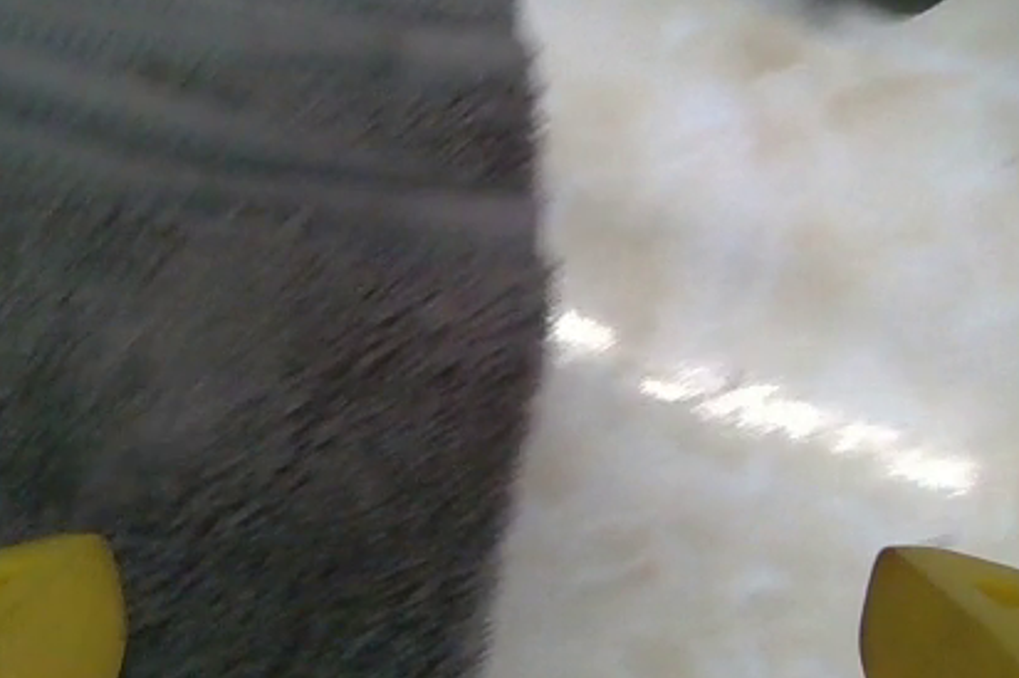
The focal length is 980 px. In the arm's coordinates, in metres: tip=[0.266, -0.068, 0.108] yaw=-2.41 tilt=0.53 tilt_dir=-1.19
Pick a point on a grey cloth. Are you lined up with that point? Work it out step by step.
Grey cloth: pixel (82, 253)
Where the gripper would land: (392, 430)
Offset right in the picture ≈ -0.055 m
Offset up in the picture ≈ 0.033 m
Picture right, in the arm's axes = (cos(yaw), sin(yaw)) = (cos(-2.41), sin(-2.41)) = (-0.744, -0.668)
Picture up, in the arm's axes = (-sin(yaw), cos(yaw)) = (0.668, -0.744)
Move = offset right · picture right + offset up · picture up = -0.055 · (-0.744, -0.668) + 0.033 · (0.668, -0.744) = (0.063, 0.012) m
New position = tip + move = (0.266, -0.068) + (0.063, 0.012) = (0.329, -0.056) m
Distance to move = √(0.063² + 0.012²) = 0.064 m
Lined up (within 0.02 m)? 0.064 ≥ 0.02, so no
